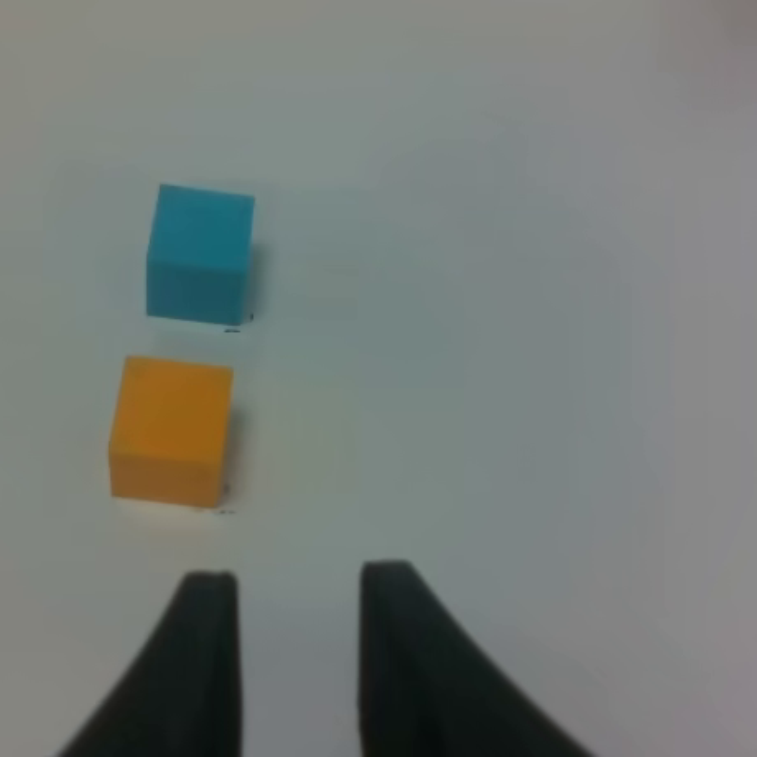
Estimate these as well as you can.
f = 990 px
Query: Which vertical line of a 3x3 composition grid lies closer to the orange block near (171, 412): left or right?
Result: left
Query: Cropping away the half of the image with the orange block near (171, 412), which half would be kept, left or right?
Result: right
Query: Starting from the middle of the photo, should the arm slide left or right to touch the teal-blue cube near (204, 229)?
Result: left
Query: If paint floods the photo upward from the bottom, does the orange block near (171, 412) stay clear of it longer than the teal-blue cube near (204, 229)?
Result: no
